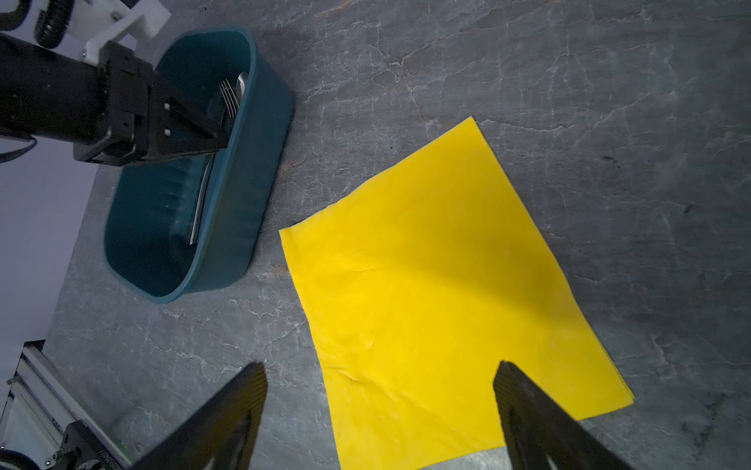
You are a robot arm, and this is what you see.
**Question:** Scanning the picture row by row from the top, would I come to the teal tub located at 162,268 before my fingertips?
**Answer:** yes

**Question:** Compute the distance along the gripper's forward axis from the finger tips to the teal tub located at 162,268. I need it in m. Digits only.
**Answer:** 0.17

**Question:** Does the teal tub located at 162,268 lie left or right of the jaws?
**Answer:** left

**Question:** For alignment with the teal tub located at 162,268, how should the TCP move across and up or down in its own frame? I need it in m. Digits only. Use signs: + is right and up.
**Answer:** -0.23, -0.08

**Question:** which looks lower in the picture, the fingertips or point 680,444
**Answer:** point 680,444

